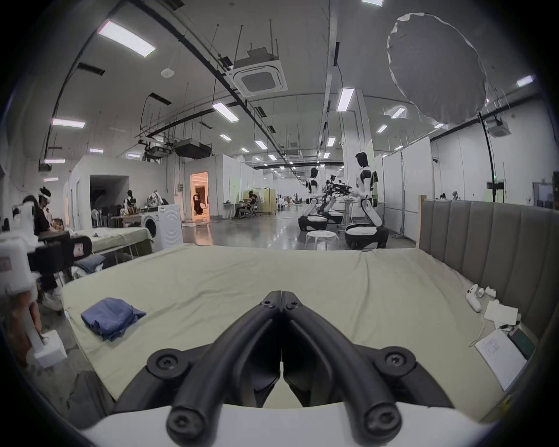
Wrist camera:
- nearest to cam (point (x=342, y=187)|point (x=203, y=112)): Point (x=342, y=187).
- sensor-to-point (x=306, y=223) distance: 3.98 metres.
- camera-to-point (x=387, y=242) distance: 2.60 metres.
- front-most of point (x=356, y=123), point (x=138, y=234): Point (x=138, y=234).
